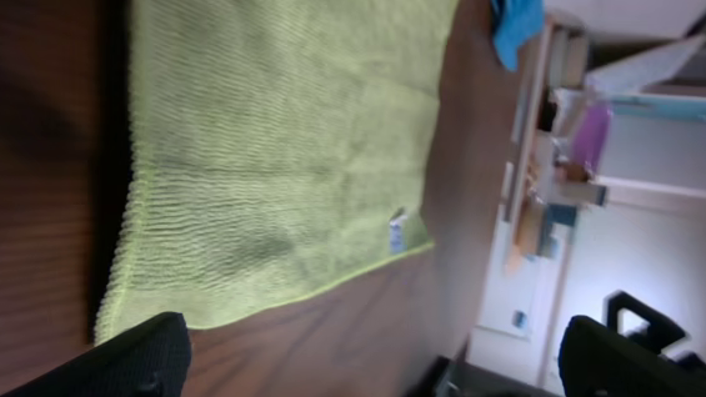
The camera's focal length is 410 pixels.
distant one of the spot at pixel column 566, row 272, the spot at pixel column 629, row 41: the spot at pixel column 566, row 272
distant one of the spot at pixel column 644, row 189, the spot at pixel column 284, row 241: the spot at pixel column 644, row 189
distant one of the spot at pixel column 517, row 343, the spot at pixel column 485, row 257: the spot at pixel column 517, row 343
the spot at pixel column 670, row 98 camera range: 1.86 m
